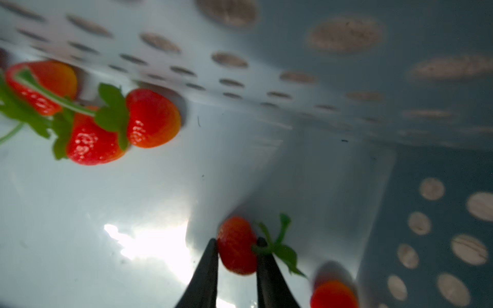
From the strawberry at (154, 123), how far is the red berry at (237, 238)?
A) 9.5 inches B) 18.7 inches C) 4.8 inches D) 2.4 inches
D) 2.4 inches
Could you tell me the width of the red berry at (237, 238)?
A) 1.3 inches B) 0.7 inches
B) 0.7 inches
